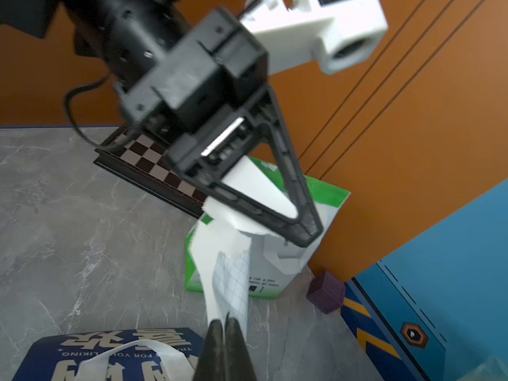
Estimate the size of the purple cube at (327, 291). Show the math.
True size ≈ 7.4 cm
Edge pixels: (315, 305), (338, 280)
Size in the image = sqrt((338 - 315)^2 + (305 - 280)^2) = 34 px
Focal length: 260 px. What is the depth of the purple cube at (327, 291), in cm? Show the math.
Distance from the camera = focal length * true size / size in the image = 260 * 7.4 / 34 = 56.6 cm
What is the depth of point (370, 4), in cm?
13.4
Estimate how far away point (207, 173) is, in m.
0.133
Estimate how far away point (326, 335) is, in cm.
56.0
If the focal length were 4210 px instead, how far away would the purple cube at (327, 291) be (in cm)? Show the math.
Distance from the camera = focal length * true size / size in the image = 4210 * 7.4 / 34 = 916.3 cm
